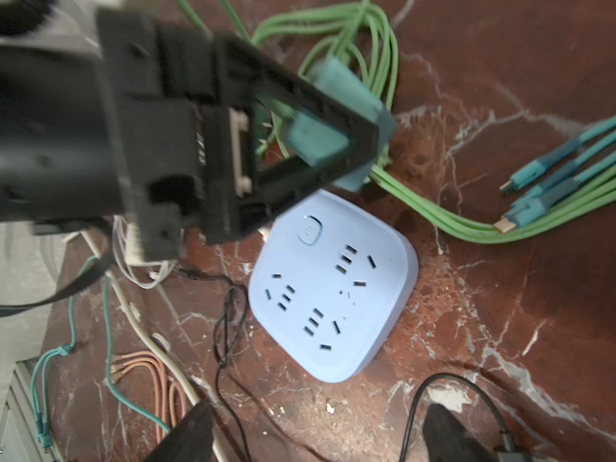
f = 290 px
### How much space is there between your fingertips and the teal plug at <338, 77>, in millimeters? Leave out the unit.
138

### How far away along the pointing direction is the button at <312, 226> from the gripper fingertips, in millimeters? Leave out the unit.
113

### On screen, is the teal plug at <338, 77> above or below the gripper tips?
above

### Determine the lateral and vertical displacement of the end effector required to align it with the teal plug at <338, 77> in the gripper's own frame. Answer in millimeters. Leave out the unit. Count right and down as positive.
[14, -93]

